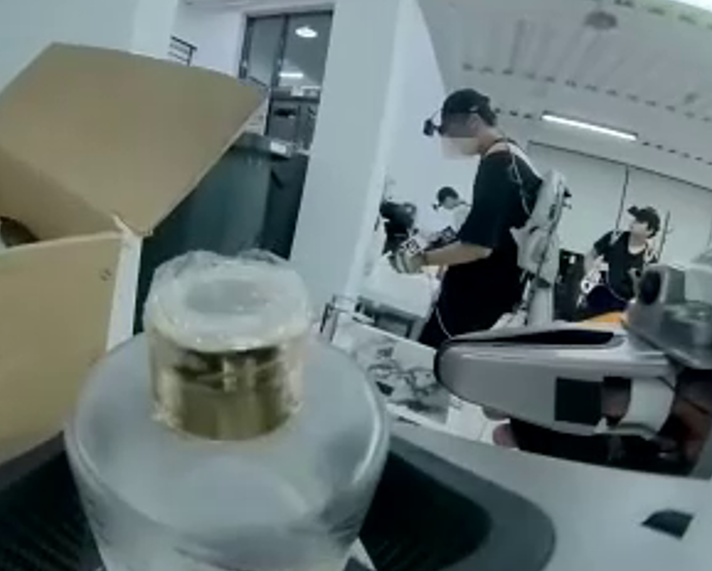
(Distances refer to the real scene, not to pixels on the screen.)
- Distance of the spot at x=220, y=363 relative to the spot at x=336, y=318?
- Approximately 96.5 cm.
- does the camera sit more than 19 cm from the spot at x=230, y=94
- Yes.
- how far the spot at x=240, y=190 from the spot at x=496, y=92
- Approximately 498.8 cm.
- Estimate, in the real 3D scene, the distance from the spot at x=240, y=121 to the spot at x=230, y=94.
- Approximately 5.6 cm.
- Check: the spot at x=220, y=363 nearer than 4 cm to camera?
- No.
